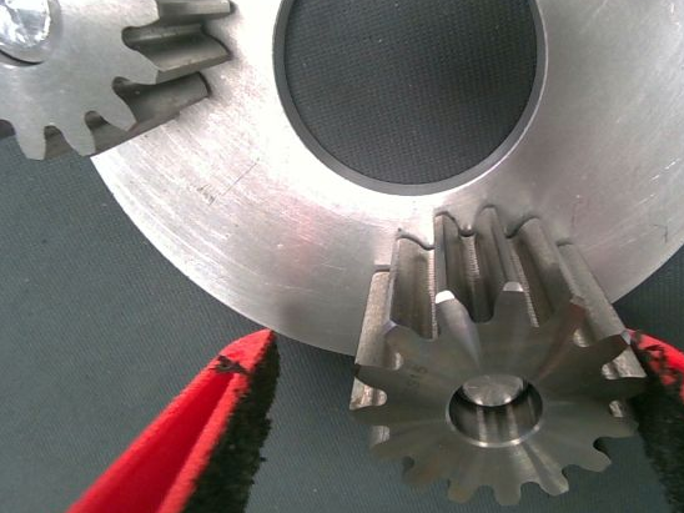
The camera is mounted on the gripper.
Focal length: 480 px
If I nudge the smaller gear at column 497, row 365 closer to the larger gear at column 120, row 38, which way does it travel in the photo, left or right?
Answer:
Left
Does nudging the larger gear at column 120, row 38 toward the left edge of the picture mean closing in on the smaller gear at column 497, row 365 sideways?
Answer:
No
